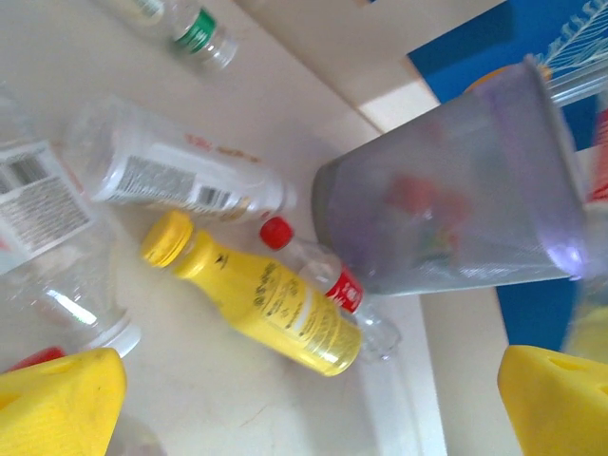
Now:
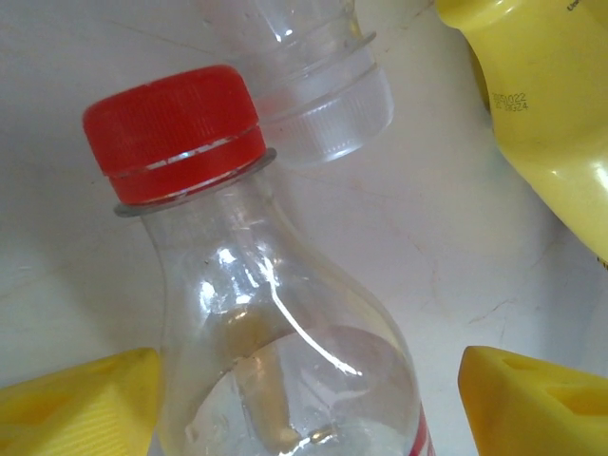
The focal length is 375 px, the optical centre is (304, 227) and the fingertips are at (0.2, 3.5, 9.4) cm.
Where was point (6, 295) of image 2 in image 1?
out of view
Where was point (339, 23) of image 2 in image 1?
[111, 311]
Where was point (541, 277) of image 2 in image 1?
[289, 384]
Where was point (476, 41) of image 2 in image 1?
[194, 281]
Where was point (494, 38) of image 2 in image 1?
[200, 279]
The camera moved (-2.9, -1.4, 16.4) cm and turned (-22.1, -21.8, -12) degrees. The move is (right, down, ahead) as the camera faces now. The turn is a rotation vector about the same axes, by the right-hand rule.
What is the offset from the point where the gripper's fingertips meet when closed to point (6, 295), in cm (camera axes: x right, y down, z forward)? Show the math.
Match in image 1: out of view, so can't triangulate
Estimated depth ≈ 8.6 cm
Right of the camera = (x − centre x) × depth ÷ focal length = (6 − 304) × 8.6 ÷ 375 = -6.8 cm
Down from the camera = (y − centre y) × depth ÷ focal length = (295 − 227) × 8.6 ÷ 375 = 1.6 cm
Offset = (right, down, depth) − fingertips = (-6.8, 1.6, 8.6) − (0.2, 3.5, 9.4) = (-7.0, -1.9, -0.8) cm
Between the fingers? no
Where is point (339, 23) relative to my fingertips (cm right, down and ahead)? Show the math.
Match in image 1: (111, 311)
Lens distortion: small
Without the rotation = (111, 311) rotated by (22.1, 21.8, 12) degrees = (271, 139)
Parallax in y = 139 − 23 = 116 px
Pixels from centre = 139 − 227 = -88 px
Depth = (focal length × move down − pixels from centre × move ahead) ÷ parallax = (375 × (-1.4) − (-88) × 16.4) ÷ 116 = (-525 − (-1443.2)) ÷ 116 = 918.2 ÷ 116 = 7.9 cm
Right of the camera = (x − centre x) × depth ÷ focal length = (339 − 304) × 7.9 ÷ 375 = 0.7 cm
Down from the camera = (y − centre y) × depth ÷ focal length = (23 − 227) × 7.9 ÷ 375 = -4.3 cm
Offset = (right, down, depth) − fingertips = (0.7, -4.3, 7.9) − (0.2, 3.5, 9.4) = (0.5, -7.8, -1.5) cm
Between the fingers? no
